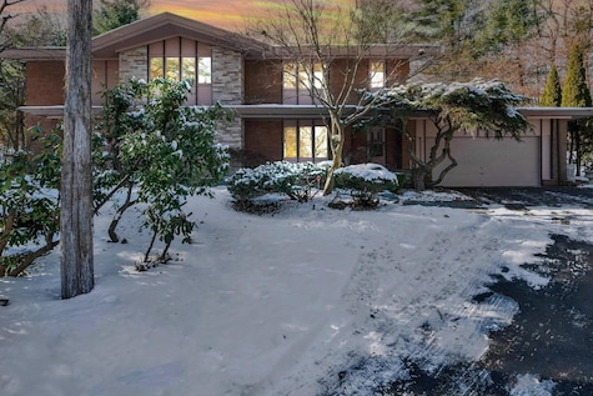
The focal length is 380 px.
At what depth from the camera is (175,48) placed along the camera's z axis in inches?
570

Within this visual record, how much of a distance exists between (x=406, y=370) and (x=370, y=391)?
1.53ft

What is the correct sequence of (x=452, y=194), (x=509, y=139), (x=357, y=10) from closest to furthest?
1. (x=357, y=10)
2. (x=452, y=194)
3. (x=509, y=139)

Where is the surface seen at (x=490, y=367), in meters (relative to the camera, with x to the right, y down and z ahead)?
(1.67, 1.46, 3.43)

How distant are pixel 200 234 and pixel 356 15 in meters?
8.01

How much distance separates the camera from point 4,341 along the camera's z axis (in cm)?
323

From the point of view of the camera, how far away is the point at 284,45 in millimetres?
10708

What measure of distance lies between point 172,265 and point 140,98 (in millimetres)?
2573

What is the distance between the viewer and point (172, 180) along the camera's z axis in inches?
191

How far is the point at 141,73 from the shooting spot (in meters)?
14.4

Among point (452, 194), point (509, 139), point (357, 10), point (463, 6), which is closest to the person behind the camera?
point (357, 10)

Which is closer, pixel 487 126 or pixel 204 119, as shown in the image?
pixel 204 119

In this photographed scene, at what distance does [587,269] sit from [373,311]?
3598mm

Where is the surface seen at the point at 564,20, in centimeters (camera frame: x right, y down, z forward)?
(1645, -1091, 2293)

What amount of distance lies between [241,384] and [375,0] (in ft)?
35.3

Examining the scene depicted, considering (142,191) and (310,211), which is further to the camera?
(310,211)

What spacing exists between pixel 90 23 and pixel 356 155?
506 inches

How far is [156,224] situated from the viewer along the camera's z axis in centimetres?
517

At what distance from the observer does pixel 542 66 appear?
23.2m

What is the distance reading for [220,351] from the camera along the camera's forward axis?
350 cm

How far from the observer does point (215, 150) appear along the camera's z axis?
17.7ft

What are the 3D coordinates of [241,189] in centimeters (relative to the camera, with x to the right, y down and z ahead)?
(-123, -21, 842)

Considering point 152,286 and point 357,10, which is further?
point 357,10
